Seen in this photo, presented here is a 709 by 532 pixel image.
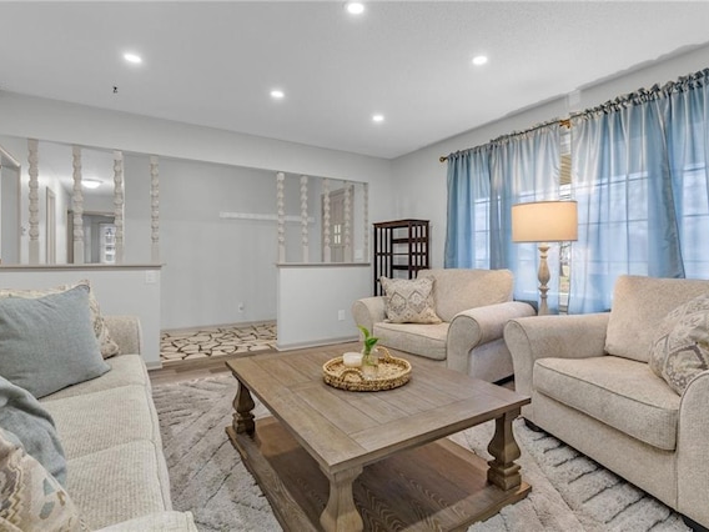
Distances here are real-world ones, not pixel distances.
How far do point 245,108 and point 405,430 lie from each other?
3.03m

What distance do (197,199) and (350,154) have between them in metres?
2.31

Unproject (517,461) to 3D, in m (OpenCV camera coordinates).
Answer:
(0.81, 0.97, 1.89)

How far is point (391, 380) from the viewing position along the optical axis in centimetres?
168

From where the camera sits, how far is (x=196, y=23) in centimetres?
217

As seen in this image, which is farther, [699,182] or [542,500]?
[699,182]

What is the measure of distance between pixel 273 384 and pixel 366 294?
313cm

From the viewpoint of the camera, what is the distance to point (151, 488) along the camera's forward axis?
102 cm

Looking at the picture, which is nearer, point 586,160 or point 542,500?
point 542,500

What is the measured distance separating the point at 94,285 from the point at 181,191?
236 centimetres

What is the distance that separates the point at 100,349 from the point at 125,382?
42 centimetres

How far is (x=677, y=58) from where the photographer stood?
8.05ft

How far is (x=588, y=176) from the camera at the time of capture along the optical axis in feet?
9.47

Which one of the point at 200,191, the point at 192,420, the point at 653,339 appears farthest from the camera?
the point at 200,191

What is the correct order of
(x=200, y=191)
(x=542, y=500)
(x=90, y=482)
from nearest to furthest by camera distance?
(x=90, y=482) < (x=542, y=500) < (x=200, y=191)

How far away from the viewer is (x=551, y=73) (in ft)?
8.80

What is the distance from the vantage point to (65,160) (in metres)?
5.02

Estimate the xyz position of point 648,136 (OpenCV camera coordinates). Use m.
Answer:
(1.97, -0.87, 2.53)

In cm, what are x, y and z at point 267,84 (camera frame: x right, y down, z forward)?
(-64, -136, 291)

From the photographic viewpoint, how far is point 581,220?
2940 millimetres

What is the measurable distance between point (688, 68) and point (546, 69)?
850 mm

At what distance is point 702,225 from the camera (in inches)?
90.9

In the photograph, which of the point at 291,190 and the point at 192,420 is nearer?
the point at 192,420
